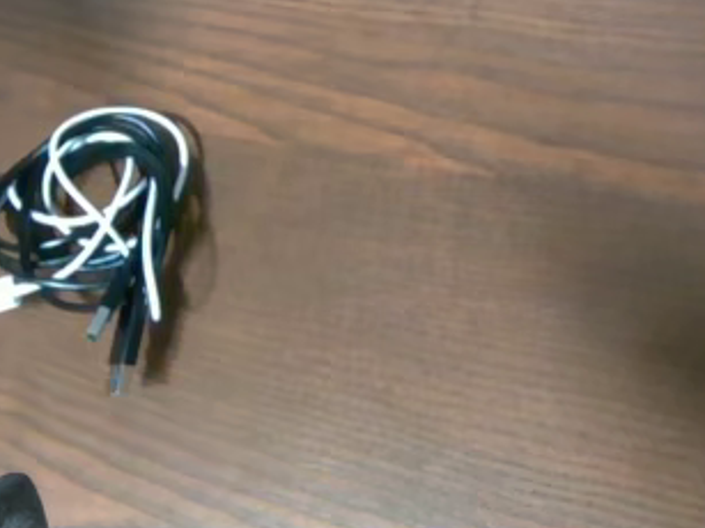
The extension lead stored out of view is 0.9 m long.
What's the depth to the point seen at column 83, row 210? Use cm. No need to be exact. Approx. 35 cm
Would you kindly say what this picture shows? The picture shows a bundle of black and white cables lying on a brown wood-grain surface.
Between the spot at pixel column 226, row 430 and the spot at pixel column 63, row 141, which is nearer the lens? The spot at pixel column 226, row 430
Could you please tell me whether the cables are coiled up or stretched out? The cables are coiled up in a loose bundle.
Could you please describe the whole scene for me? A tangle of black and white cables with metal-tipped connectors rests on the left side of a brown wood-grain surface. Most of the surface is bare, and a dark object pokes into view at the bottom left corner.
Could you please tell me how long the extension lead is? 0.9 m
